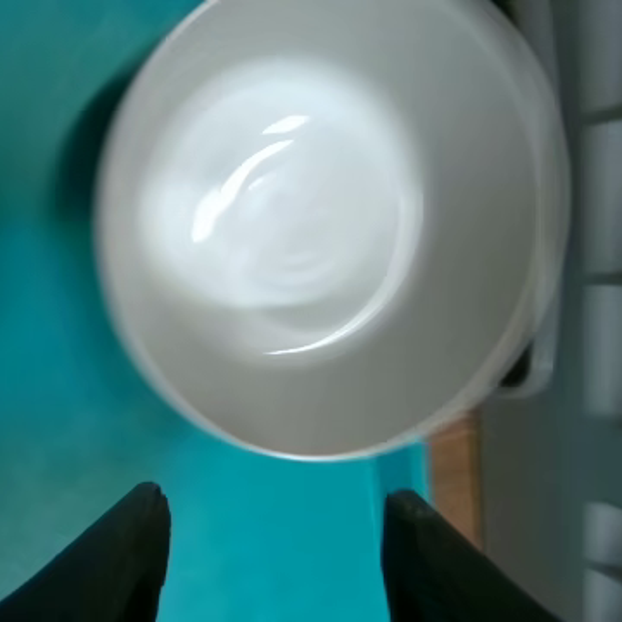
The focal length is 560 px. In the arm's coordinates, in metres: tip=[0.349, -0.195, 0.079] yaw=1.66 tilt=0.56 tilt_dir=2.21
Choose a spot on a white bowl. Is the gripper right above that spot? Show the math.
White bowl: at (332, 216)
Where the gripper would land: (143, 382)
Gap right in the image ≈ 0.059 m
Gap up in the image ≈ 0.049 m
Image right, in the arm's axes = (cos(yaw), sin(yaw)) = (cos(1.66), sin(1.66)) = (-0.089, 0.996)
Image up, in the arm's axes = (-sin(yaw), cos(yaw)) = (-0.996, -0.089)
Move = gap right · image right + gap up · image up = 0.059 · (-0.089, 0.996) + 0.049 · (-0.996, -0.089) = (-0.054, 0.054) m
Goal = tip + move = (0.349, -0.195) + (-0.054, 0.054) = (0.295, -0.141) m
Length of the move = √((-0.054)² + 0.054²) = 0.076 m
Lined up (within 0.02 m)? 0.076 ≥ 0.02, so no
